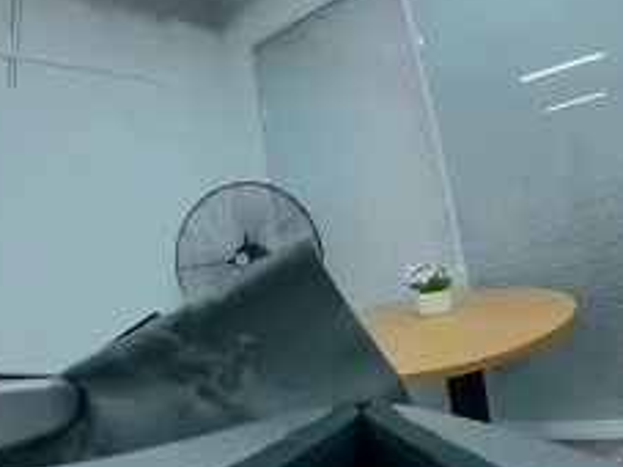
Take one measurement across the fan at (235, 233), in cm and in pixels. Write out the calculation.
True size ≈ 72.6 cm
Opposite edges: (177, 252), (303, 211)
Size in the image = √((303 − 177)² + (252 − 211)²) = 133 px
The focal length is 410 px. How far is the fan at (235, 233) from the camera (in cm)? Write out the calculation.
Distance from the camera = focal length × true size / size in the image = 410 × 72.6 / 133 = 223.8 cm
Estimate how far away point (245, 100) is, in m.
2.570
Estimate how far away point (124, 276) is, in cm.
185.5
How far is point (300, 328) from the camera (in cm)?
22.7
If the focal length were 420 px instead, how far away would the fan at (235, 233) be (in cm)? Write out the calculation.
Distance from the camera = focal length × true size / size in the image = 420 × 72.6 / 133 = 229.3 cm
